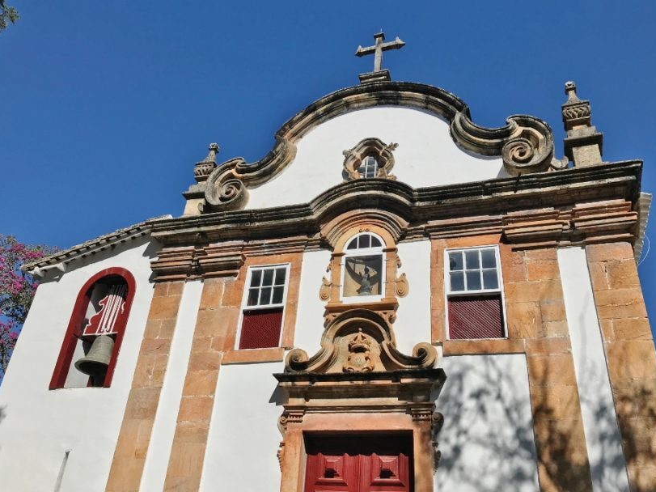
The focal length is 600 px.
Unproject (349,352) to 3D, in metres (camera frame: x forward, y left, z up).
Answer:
(8.64, -0.30, -1.53)

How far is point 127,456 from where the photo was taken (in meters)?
8.72

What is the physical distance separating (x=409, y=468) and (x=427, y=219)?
3737 millimetres

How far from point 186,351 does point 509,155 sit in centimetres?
602

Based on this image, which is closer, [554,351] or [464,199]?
[554,351]

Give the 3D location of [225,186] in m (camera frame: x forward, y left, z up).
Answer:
(11.27, 1.94, 1.12)

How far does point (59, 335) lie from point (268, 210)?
14.2 ft

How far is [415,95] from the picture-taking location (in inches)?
436

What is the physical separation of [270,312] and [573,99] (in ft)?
19.8

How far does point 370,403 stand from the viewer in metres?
8.12

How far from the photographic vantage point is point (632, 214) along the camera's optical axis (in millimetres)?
8370

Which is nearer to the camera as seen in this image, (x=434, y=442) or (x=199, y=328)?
(x=434, y=442)

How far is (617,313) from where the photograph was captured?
307 inches

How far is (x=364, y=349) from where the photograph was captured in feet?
28.1

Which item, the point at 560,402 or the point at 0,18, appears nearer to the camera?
the point at 560,402

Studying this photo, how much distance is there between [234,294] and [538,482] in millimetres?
5225

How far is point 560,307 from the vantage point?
811 cm

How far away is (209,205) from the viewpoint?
36.4 feet

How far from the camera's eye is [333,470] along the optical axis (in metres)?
8.03

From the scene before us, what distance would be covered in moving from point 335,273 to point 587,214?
3775mm

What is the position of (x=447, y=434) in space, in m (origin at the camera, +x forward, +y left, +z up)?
(7.68, -1.52, -2.41)
